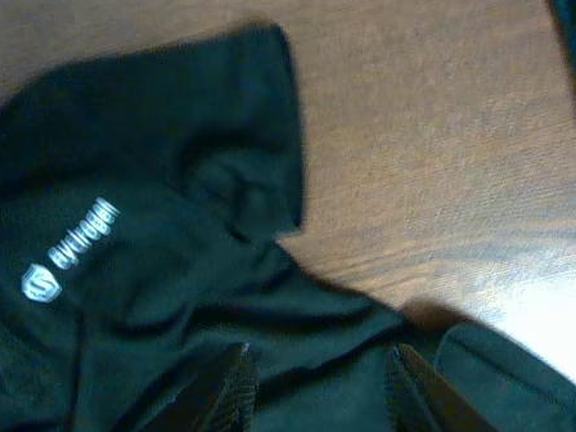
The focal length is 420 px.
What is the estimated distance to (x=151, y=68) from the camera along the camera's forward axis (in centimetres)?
29.0

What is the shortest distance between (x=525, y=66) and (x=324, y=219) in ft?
0.531

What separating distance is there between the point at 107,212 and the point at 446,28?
25.3 centimetres

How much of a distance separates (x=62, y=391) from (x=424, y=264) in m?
0.260

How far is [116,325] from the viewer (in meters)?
0.291

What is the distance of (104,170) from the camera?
0.937 ft

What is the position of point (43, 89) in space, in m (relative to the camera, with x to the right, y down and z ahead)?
(-0.171, -0.089, 0.303)

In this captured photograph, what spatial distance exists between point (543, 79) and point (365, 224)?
146 mm

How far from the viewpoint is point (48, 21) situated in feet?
1.006

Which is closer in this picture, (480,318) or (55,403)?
(480,318)

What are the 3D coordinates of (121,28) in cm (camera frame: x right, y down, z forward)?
(-11.6, -13.1, 29.8)

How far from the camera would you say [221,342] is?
0.918 ft

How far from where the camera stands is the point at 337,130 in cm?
27.4

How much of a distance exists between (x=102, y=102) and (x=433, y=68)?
0.223 meters

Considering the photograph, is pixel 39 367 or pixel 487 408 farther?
pixel 39 367

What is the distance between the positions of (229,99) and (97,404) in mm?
226

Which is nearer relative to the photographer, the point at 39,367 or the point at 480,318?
the point at 480,318

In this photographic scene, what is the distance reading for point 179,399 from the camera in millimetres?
67

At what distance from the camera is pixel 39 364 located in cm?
29.5

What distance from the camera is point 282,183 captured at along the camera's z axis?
0.888 ft

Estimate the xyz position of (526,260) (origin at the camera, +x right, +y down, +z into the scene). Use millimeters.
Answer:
(152, 28, 255)
